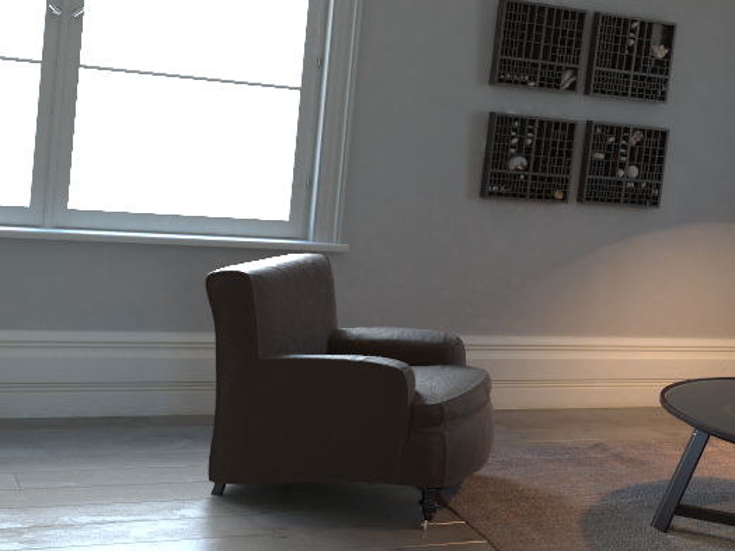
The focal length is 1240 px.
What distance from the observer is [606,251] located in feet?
20.6

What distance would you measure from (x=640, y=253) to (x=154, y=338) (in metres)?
2.52

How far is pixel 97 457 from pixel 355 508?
104 cm

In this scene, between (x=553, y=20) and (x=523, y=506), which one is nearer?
(x=523, y=506)

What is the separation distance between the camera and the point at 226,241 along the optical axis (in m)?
5.44

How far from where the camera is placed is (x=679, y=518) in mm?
4537

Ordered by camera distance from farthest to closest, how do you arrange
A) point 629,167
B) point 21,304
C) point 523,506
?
point 629,167 → point 21,304 → point 523,506

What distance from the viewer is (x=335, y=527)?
419cm

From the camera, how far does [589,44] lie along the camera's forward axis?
6.06 m

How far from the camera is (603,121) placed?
6159 mm

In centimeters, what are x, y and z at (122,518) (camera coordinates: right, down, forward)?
(-78, 77, 412)

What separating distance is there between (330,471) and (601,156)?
2.56 metres

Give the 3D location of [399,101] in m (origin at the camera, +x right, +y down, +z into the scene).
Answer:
(0.15, -0.81, 5.72)

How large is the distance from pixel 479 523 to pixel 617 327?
91.4 inches

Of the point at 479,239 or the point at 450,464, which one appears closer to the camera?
the point at 450,464

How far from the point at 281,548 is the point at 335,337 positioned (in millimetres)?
1136

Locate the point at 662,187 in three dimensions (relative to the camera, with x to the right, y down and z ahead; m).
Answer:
(1.53, -0.46, 6.35)

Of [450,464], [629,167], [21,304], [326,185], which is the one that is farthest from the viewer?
[629,167]

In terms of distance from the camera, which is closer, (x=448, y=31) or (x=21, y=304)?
(x=21, y=304)

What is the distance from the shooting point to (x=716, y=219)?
6517mm

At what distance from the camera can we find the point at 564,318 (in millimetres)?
6238

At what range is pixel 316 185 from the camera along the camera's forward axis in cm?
561

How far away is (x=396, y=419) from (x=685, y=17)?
3170 mm
